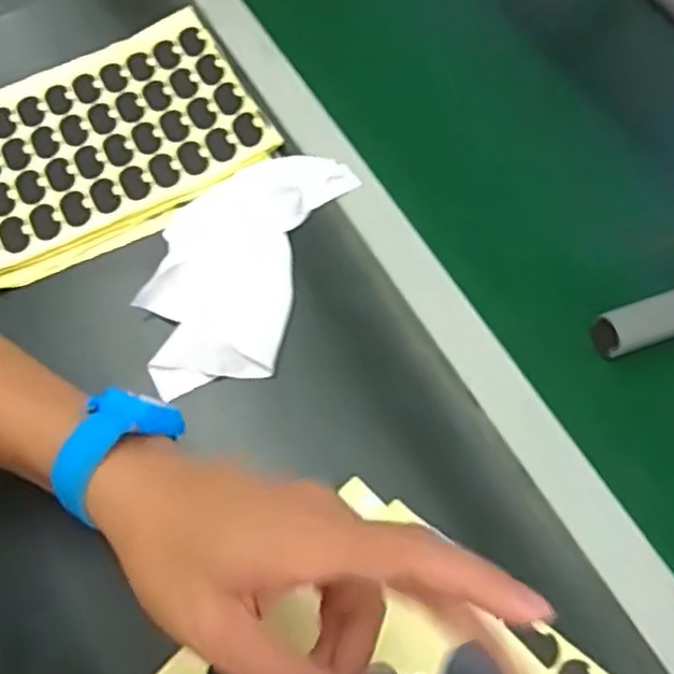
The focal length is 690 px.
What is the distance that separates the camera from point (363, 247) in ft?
1.481

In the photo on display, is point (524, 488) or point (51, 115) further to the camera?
point (51, 115)

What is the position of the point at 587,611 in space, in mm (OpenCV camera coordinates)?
(130, 142, 383)

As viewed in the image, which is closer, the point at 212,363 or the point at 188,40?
the point at 212,363

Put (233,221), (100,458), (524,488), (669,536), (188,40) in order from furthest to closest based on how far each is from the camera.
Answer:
1. (669,536)
2. (188,40)
3. (233,221)
4. (524,488)
5. (100,458)

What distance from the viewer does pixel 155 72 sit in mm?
499

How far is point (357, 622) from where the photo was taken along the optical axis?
26.4 centimetres

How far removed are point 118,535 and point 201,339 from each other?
18.7cm

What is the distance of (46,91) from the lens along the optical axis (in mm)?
491

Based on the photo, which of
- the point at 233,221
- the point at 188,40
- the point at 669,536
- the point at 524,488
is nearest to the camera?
the point at 524,488

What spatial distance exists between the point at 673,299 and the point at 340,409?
0.206 meters

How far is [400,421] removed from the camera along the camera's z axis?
0.418 m

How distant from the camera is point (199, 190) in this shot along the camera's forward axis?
0.463 m

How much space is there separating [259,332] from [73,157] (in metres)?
0.192

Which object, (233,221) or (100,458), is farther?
(233,221)

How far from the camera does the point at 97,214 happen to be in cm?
45.4

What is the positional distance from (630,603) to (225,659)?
242 millimetres

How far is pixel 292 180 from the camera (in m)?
0.457

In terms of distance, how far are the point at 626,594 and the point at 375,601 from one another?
17.9cm

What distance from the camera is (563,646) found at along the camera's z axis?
37.0 centimetres

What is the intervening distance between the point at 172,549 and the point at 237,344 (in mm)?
196

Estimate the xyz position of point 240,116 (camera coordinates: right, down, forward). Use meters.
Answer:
(-0.070, -0.159, 0.481)

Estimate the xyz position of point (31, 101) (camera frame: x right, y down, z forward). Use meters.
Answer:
(-0.228, -0.176, 0.488)
